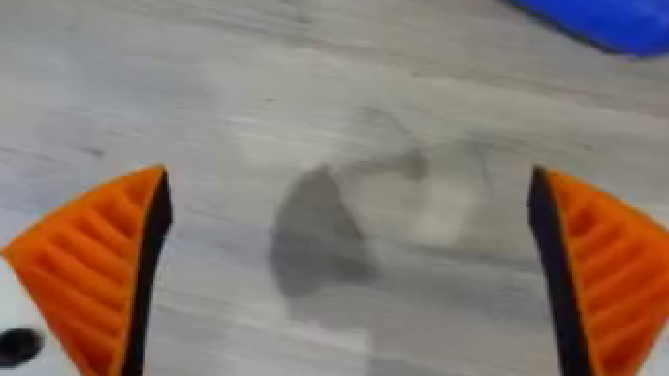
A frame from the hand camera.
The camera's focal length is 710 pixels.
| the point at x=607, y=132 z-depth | 0.347 m. |
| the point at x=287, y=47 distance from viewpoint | 0.362 m. |
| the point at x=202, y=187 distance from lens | 0.370 m. |
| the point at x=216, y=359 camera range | 0.373 m. |
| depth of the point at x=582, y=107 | 0.348 m. |
